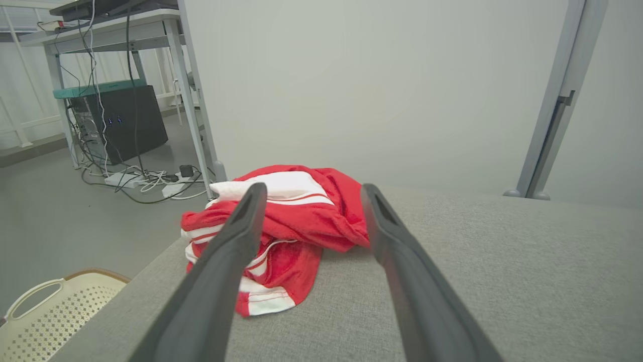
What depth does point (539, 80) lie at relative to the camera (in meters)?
0.536

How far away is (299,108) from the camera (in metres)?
0.756

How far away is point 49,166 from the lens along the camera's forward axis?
186.3 cm

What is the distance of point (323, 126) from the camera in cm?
75.4

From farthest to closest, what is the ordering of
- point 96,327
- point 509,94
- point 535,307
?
point 509,94
point 96,327
point 535,307

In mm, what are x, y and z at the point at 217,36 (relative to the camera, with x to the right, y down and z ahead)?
(-314, -424, 738)

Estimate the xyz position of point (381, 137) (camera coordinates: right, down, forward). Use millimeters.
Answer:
(176, -109, 711)

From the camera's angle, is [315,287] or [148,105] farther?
[148,105]

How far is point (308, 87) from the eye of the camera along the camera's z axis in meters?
0.717

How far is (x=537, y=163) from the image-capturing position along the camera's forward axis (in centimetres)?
62.1

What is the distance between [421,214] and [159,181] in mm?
1514

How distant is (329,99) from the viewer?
0.712 m

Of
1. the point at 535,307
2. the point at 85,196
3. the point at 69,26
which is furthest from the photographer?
the point at 85,196

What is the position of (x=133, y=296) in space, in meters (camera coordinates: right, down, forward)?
(-0.209, 0.136, 0.267)

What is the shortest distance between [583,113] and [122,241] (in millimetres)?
1586

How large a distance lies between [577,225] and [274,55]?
74.6 cm

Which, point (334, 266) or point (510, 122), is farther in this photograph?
point (510, 122)

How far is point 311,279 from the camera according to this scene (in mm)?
255

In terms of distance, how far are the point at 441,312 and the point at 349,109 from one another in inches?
27.14

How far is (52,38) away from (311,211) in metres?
1.680

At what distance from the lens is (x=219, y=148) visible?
931mm

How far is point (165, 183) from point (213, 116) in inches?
31.62

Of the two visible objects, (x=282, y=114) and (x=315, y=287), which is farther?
(x=282, y=114)
